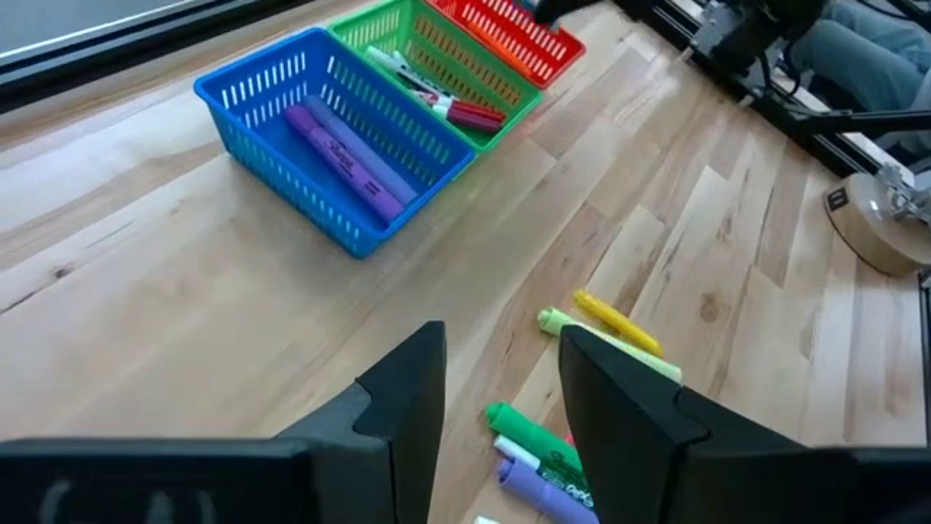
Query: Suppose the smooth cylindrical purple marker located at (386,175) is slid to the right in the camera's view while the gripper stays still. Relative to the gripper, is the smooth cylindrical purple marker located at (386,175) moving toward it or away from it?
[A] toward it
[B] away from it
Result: [A]
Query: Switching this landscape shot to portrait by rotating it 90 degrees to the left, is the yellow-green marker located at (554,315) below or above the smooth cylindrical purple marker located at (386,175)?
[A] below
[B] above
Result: [B]
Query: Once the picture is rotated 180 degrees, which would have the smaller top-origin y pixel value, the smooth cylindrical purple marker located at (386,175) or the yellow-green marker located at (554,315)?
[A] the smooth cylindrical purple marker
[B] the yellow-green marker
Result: [B]
